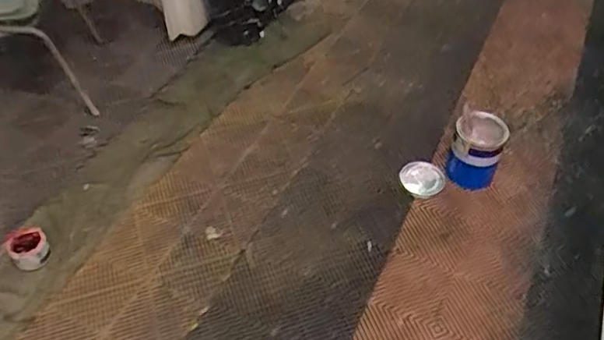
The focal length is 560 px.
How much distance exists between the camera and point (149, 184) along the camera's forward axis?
1.907m

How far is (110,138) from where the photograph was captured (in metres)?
2.034

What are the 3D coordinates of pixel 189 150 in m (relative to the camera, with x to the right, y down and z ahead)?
(-0.391, -0.066, 1.949)

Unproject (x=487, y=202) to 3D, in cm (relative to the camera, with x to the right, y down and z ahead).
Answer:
(60.9, 10.6, 183.9)

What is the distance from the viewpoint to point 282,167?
194.2 centimetres

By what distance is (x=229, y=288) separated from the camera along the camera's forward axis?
163.5cm

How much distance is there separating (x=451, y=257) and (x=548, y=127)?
27.61 inches

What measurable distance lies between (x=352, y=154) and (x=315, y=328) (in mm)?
676

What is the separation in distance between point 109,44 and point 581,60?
199.2 cm

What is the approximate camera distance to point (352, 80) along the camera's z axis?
225.6 cm

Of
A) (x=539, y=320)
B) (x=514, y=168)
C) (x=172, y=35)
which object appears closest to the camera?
(x=539, y=320)

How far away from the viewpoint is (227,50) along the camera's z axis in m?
2.387

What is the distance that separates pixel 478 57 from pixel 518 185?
677 millimetres

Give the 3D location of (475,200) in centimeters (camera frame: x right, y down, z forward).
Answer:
(57.0, 10.1, 183.7)

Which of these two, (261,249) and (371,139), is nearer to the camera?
(261,249)

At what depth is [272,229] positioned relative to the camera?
5.767 ft

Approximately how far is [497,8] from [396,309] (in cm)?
164.3

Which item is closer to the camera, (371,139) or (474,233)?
(474,233)

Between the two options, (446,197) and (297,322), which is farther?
(446,197)

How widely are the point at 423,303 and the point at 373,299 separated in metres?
0.140

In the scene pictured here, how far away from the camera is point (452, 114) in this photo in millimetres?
2064

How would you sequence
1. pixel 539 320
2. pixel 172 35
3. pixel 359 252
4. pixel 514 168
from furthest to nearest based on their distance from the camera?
pixel 172 35, pixel 514 168, pixel 359 252, pixel 539 320

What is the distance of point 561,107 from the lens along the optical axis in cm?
214.7
